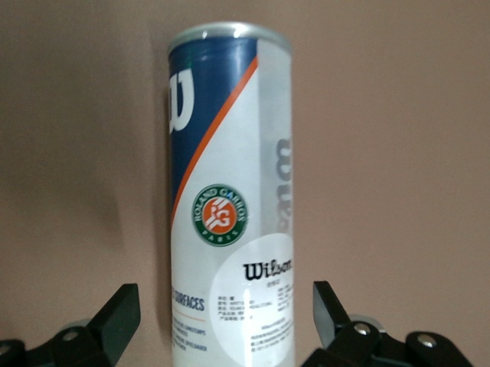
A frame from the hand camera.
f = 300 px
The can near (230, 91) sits 0.108 m from the gripper's fingertips.
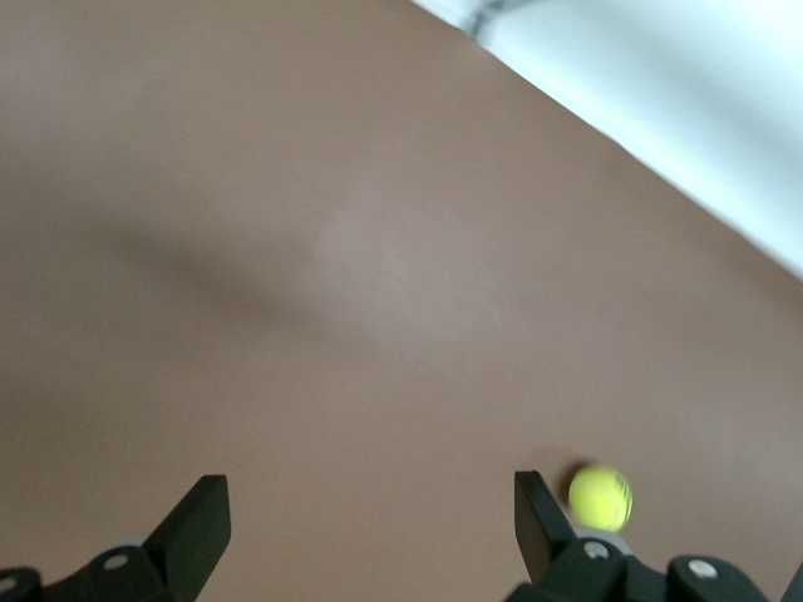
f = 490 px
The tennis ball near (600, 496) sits 0.448 m from the gripper's fingertips.
